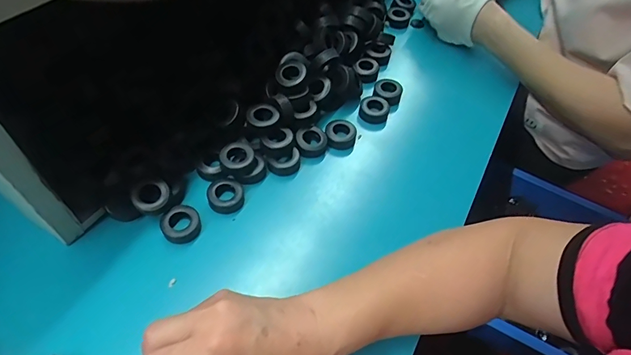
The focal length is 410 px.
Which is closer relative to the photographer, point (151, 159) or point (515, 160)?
point (151, 159)

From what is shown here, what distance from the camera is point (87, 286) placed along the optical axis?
382 mm

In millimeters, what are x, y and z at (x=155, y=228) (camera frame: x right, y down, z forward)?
(-161, 51, 413)

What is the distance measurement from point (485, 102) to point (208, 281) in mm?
513

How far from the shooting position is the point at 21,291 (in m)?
0.381

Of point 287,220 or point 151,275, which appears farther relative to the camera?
point 287,220

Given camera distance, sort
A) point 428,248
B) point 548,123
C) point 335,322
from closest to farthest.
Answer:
point 335,322, point 428,248, point 548,123

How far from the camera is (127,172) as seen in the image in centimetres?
43.8

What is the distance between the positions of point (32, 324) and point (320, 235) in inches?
10.67

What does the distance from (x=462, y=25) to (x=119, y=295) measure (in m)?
0.659

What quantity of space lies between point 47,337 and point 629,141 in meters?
0.665

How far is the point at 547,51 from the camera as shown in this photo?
63.6 centimetres

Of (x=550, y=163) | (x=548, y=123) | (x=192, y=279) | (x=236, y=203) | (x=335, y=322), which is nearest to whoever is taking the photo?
(x=335, y=322)

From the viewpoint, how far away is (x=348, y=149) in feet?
1.698

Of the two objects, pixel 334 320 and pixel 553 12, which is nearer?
pixel 334 320

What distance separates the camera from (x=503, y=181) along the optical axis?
0.803m

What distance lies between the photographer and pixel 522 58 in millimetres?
711

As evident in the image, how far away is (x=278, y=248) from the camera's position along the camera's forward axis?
42.3 centimetres

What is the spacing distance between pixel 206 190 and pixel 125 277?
0.119 meters

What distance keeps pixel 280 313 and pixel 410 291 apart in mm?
102

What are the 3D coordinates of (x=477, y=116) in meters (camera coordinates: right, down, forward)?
(0.267, -0.101, 0.679)

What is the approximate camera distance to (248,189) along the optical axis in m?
0.459

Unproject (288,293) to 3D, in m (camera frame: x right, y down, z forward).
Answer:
(-0.026, 0.112, 0.395)
